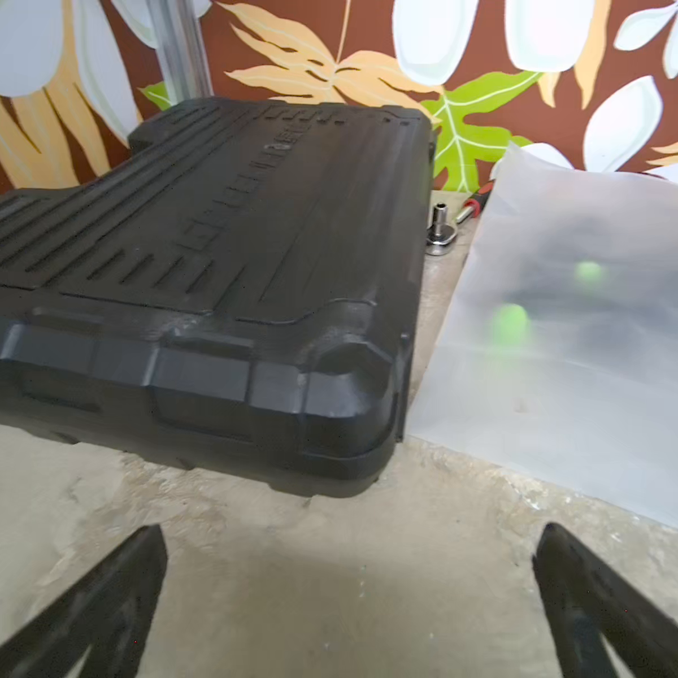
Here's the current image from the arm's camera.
From the camera's perspective on the wrist, up or down to point at the ratchet near (446, 226)? Reply in plain English. -> Shift up.
Tell me the horizontal and vertical moves to align the end effector with the black tool case near (177, 282). Reply in plain English. -> 81 millimetres left and 29 millimetres up, then it's aligned.
How far does the back bag near (666, 381) sit to either side of the jaws? Reply in plain English. -> 180 millimetres right.
how far left or right do the fingers have to go to be in line with the ratchet near (446, 226)
Reply in plain English. -> Something like 83 millimetres right.
What distance along the pointing axis separates the jaws from the ratchet near (446, 226)? Reply in plain English. -> 282 millimetres in the pointing direction.
How far ahead, along the approach direction, is the back bag near (666, 381) from the gripper fingers? Reply in plain English. -> 121 millimetres along the approach axis.
How far is the black tool case near (177, 282) in front of your fingers, counting only the direction they point? Reply in plain English. -> Roughly 103 millimetres ahead of the tips.
